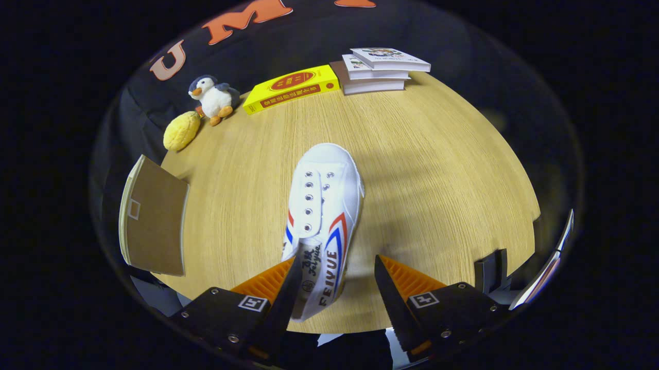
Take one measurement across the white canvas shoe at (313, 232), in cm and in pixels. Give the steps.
Actual size ≈ 6.7 cm
Edge pixels: (285, 228), (352, 238)
Size in pixels = √((352 − 285)² + (238 − 228)²) = 68 px
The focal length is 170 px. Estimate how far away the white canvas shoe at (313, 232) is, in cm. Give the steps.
Distance from the camera = focal length × actual size ÷ size in pixels = 170 × 6.7 ÷ 68 = 16.8 cm
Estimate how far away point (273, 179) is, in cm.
26.1
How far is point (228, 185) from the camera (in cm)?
27.4
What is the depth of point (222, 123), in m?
0.40
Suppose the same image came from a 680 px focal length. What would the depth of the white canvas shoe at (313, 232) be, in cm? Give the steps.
Distance from the camera = focal length × actual size ÷ size in pixels = 680 × 6.7 ÷ 68 = 67.0 cm
